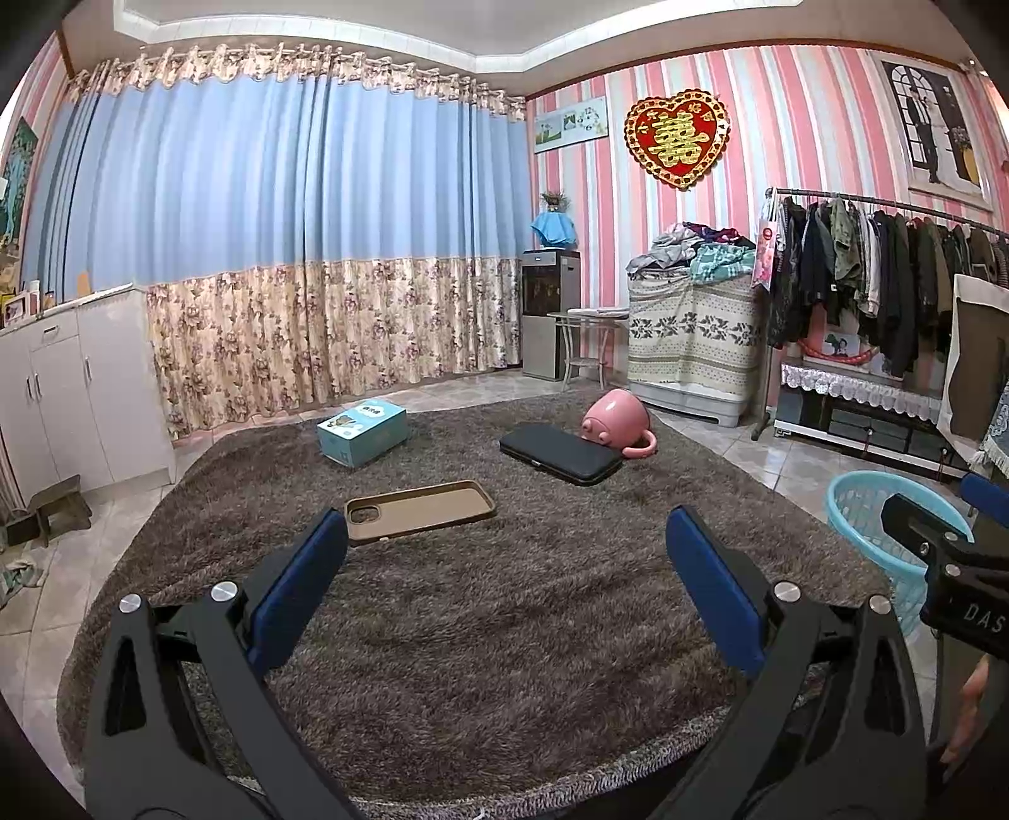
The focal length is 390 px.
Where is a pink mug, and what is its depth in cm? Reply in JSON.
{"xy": [618, 419], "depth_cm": 48.1}
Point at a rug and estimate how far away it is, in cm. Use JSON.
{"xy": [523, 661], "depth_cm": 20.3}
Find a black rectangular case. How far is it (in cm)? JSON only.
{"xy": [583, 462], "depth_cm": 45.1}
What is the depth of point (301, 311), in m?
2.150
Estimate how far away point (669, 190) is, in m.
2.264
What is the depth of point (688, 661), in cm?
18.3
